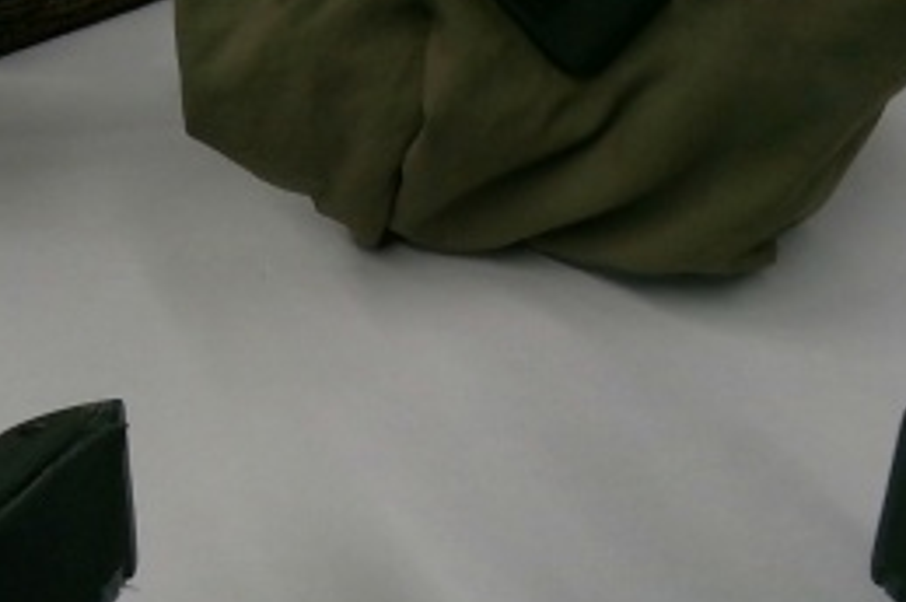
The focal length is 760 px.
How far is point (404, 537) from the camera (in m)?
0.161
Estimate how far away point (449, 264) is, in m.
0.214
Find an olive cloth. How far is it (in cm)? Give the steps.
Location: (372, 89)
Endpoints: (187, 112), (883, 112)
Span in the image = 883 − 187 = 696 px
Physical span ≈ 15.1 cm
Depth = focal length × physical span ÷ span in the image = 760 × 15.1 ÷ 696 = 16.5 cm
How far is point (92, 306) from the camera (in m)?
0.224
